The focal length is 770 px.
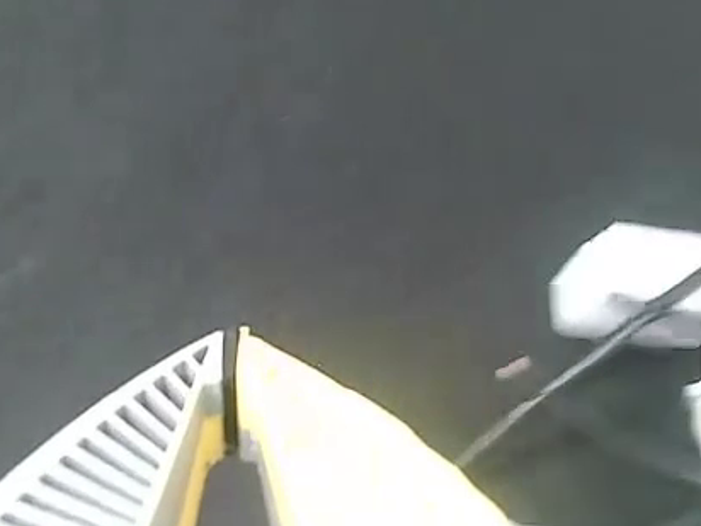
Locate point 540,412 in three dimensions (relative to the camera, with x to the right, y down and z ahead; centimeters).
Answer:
(5.6, 4.5, 24.2)

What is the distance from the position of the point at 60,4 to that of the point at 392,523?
28.3cm

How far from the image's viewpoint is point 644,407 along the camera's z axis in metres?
0.248

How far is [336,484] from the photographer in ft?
0.299

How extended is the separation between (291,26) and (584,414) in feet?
0.601

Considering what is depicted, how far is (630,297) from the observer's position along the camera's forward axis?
0.776 ft

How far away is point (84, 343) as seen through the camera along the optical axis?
23.1cm

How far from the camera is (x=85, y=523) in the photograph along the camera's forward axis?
0.081 m

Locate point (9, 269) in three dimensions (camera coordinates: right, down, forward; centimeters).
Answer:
(-10.9, 0.2, 23.9)

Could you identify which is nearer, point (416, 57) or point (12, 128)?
point (12, 128)

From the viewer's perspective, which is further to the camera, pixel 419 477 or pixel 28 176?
pixel 28 176

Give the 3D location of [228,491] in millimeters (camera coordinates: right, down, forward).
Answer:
(-34, 63, 216)

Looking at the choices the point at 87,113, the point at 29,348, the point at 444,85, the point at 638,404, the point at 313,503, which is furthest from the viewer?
the point at 444,85

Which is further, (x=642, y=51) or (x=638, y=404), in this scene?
(x=642, y=51)

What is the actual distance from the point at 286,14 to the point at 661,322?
0.602ft

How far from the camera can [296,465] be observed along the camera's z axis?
0.310 ft

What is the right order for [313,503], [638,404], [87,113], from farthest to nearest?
[87,113] → [638,404] → [313,503]

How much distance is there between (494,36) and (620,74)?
0.170 ft

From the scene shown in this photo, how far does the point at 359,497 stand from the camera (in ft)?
0.290

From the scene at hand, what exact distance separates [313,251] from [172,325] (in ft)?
0.176

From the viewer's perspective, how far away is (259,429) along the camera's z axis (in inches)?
4.20

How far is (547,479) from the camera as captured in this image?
0.762ft

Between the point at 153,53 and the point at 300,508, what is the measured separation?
0.245 meters
